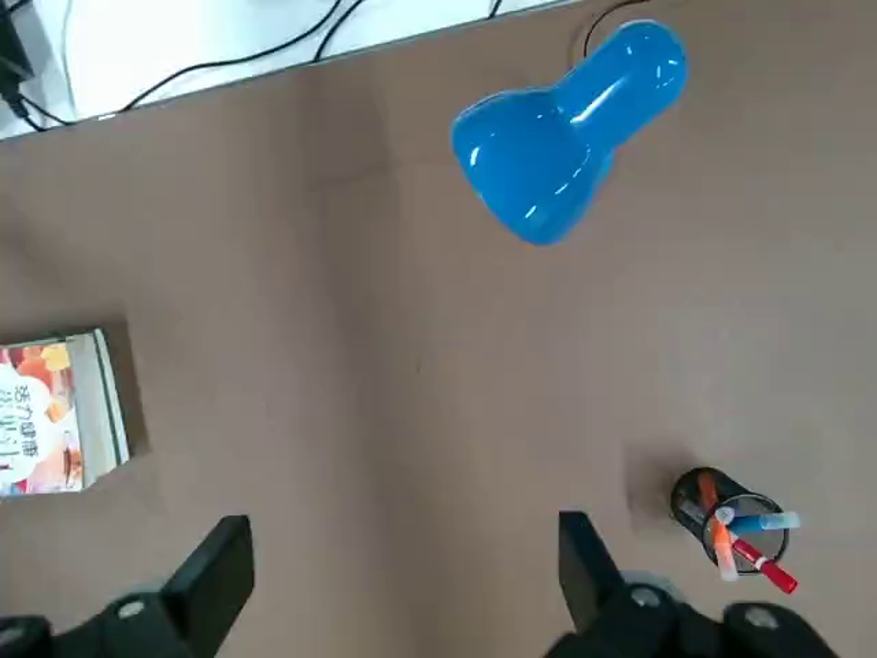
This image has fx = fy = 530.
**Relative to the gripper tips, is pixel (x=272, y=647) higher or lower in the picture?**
lower

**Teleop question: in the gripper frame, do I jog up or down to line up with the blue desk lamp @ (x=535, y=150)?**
up

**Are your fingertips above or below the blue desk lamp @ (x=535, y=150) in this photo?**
below

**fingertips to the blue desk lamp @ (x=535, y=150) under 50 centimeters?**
yes

